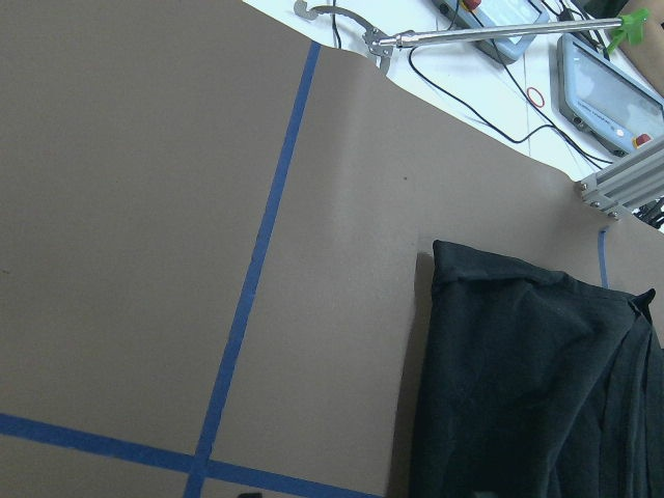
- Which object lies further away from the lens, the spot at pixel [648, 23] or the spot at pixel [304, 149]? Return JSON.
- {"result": "spot at pixel [648, 23]"}
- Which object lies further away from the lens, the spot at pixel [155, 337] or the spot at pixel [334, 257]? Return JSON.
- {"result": "spot at pixel [334, 257]"}
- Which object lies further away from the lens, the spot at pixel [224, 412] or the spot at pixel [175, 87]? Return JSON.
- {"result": "spot at pixel [175, 87]"}
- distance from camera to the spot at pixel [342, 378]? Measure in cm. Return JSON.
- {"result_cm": 35.7}
